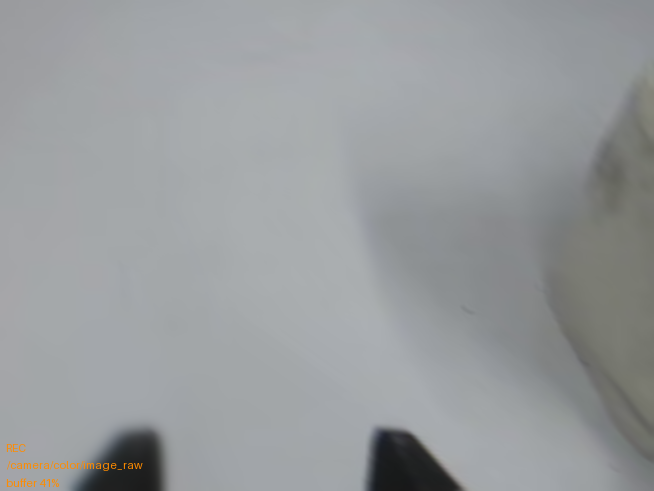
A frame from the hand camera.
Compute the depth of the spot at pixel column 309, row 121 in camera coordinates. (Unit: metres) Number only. 0.583
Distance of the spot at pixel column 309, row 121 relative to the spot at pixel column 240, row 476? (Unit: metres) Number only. 0.273
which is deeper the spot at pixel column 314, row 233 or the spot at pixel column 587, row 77 spot at pixel column 587, row 77
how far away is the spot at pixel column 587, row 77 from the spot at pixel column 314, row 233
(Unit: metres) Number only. 0.268
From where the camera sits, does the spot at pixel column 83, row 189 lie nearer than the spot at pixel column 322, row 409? nope
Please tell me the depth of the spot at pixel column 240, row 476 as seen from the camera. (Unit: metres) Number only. 0.391
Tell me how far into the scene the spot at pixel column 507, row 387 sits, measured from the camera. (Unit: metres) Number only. 0.443
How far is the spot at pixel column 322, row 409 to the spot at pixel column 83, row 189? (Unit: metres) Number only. 0.212
